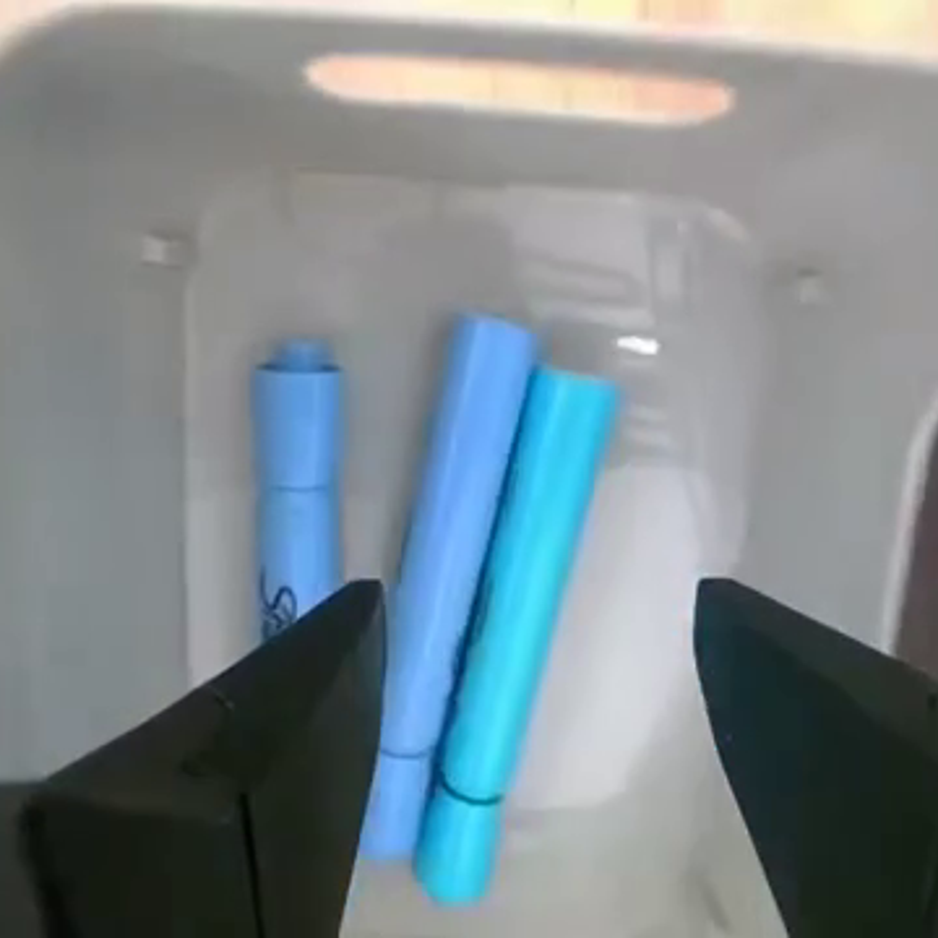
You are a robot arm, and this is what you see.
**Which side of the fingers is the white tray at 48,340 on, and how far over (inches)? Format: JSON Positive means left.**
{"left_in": 2.8}

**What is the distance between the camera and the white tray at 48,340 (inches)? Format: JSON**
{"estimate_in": 4.7}

